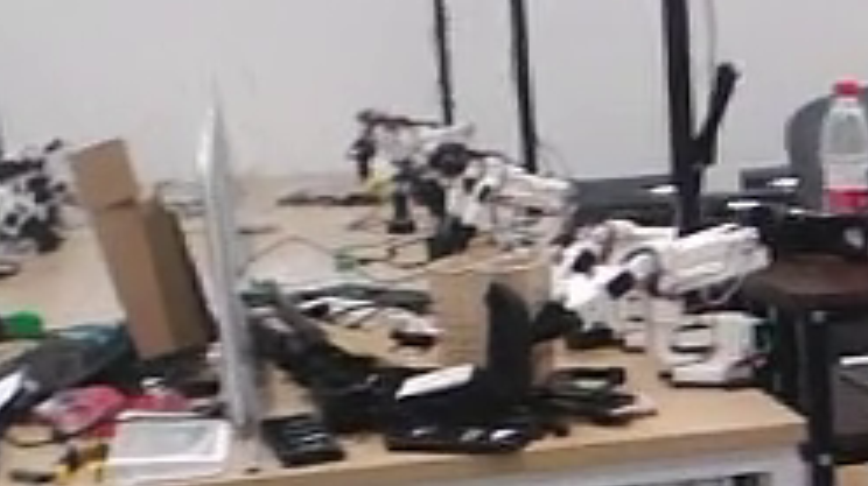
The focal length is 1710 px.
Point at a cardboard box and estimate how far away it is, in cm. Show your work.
Location: (145, 249)
Opposite edges: (104, 145), (182, 351)
Span in the image = sqrt((182 - 104)^2 + (351 - 145)^2) = 220 px
Actual span ≈ 28.7 cm
Distance from the camera = focal length * actual span / span in the image = 1710 * 28.7 / 220 = 223.1 cm
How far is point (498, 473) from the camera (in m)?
1.82
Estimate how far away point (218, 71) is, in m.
4.90
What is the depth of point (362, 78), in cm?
492.7
